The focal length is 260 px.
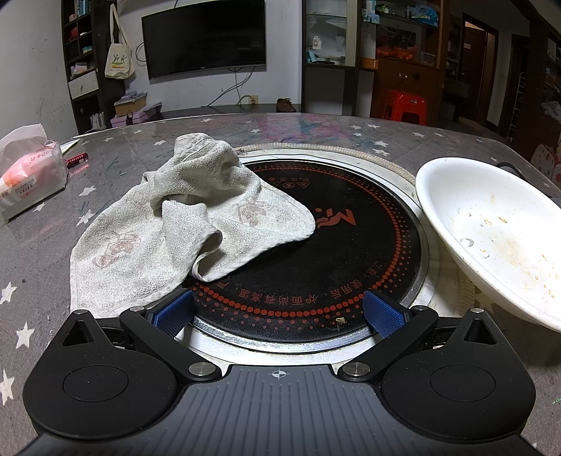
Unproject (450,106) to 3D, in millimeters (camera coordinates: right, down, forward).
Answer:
(2805, -2038, 3251)

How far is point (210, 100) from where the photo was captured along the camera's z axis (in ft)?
6.904

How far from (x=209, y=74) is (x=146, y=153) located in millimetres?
2062

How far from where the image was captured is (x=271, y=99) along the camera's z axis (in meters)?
2.105

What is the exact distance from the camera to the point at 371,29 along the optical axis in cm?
157.7

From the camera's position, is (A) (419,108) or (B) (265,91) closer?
(A) (419,108)

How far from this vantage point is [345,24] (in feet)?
4.718

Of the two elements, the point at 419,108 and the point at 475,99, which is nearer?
the point at 419,108

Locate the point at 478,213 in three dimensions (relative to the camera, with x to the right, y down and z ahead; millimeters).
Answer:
(210, -18, 219)

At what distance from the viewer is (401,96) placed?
1748mm

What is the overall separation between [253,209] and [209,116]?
1.163 feet

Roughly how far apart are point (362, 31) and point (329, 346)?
2.320 metres

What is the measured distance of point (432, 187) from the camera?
0.200 m

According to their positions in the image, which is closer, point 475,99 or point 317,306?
point 317,306

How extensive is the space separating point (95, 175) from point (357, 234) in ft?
1.137

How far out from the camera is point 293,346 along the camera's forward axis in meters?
0.137

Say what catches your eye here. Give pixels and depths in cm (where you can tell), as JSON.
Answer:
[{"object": "black round cooktop", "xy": [333, 252], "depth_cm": 19.5}, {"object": "crumpled beige towel", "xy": [181, 224], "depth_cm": 18.5}, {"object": "red pen", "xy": [77, 158], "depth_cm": 34.5}, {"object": "pink tissue pack", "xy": [29, 175]}, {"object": "white bowl", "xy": [491, 231], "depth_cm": 19.7}]

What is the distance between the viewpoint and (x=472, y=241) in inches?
7.38
